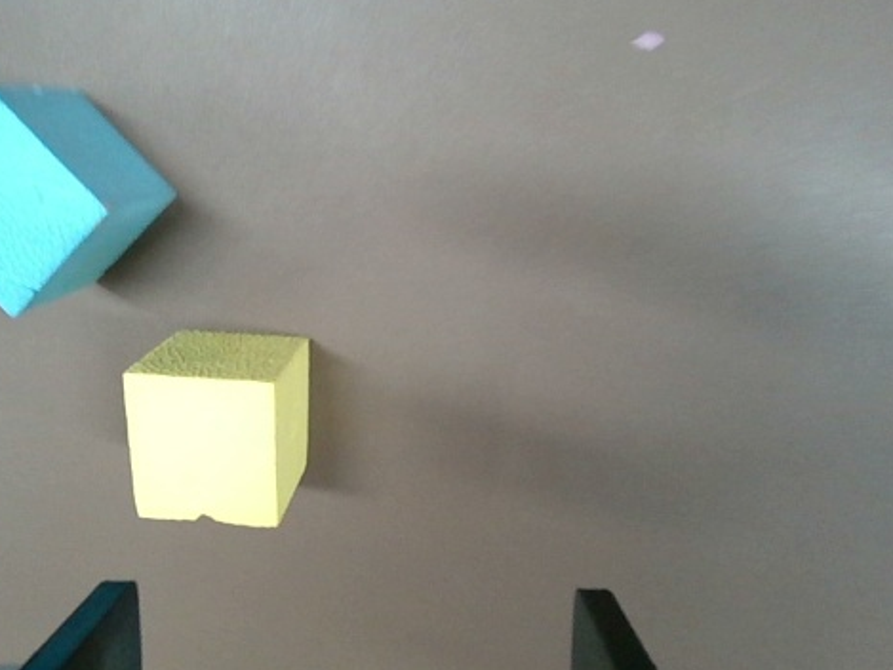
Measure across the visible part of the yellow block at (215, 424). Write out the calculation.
Physical size ≈ 7.9 cm
Endpoints: (213, 517), (217, 333)
Size in the image = sqrt((217 - 213)^2 + (517 - 333)^2) = 184 px
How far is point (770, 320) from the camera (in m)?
0.309
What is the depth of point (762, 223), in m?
0.298
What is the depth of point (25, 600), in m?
0.388
